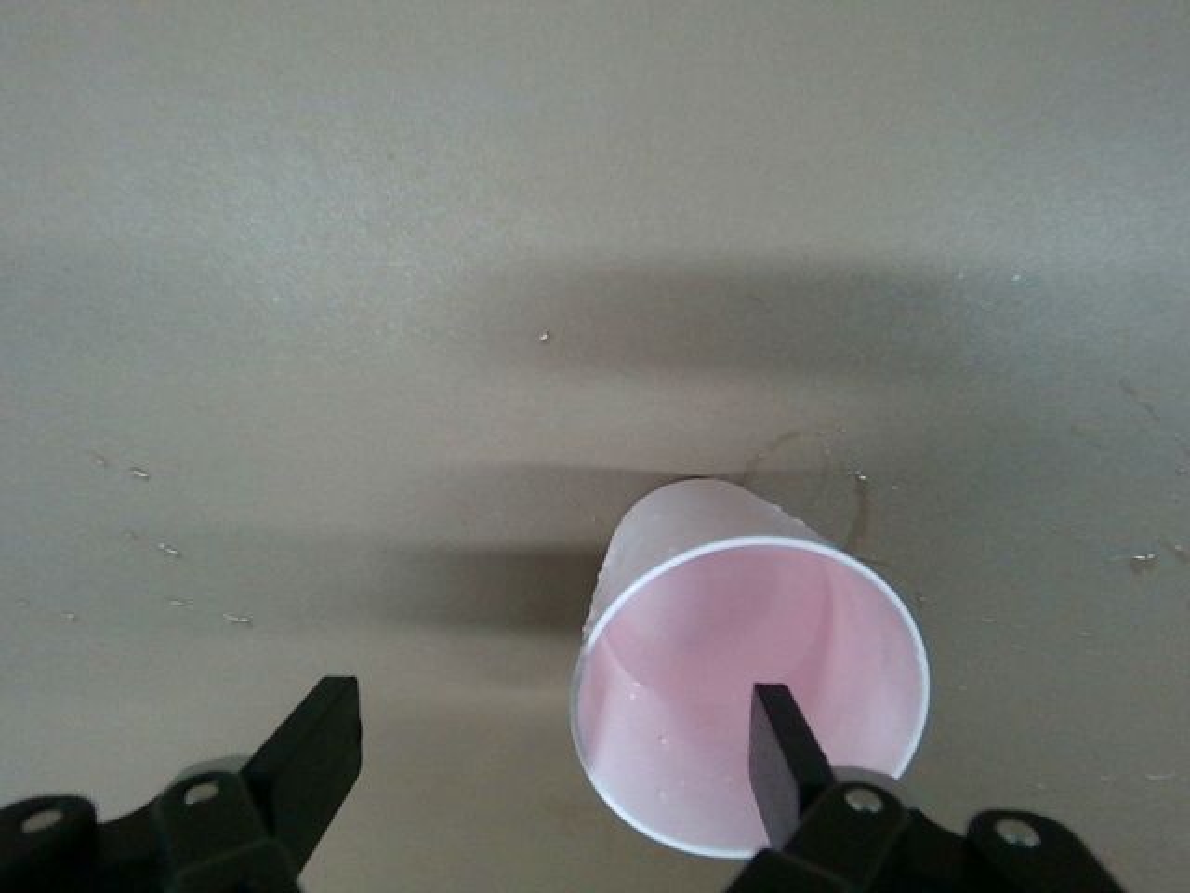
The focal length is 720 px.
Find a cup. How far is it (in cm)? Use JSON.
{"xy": [726, 596], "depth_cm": 23.4}
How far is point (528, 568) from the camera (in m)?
0.23
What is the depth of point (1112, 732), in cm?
25.2
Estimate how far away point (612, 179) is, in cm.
20.4
